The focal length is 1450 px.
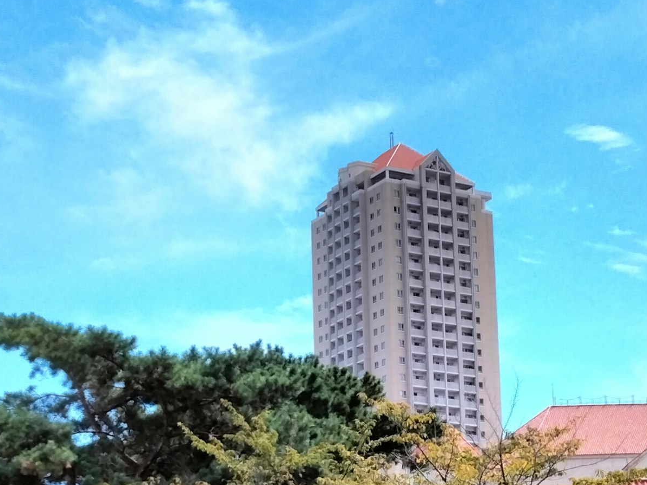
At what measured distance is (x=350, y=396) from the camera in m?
46.5

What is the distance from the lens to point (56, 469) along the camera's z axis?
4177 cm

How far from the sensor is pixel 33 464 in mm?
40937

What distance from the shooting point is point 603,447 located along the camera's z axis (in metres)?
74.9

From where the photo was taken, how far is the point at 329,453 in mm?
41007

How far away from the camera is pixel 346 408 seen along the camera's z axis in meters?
46.4

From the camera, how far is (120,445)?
4370cm

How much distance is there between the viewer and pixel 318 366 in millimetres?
46588
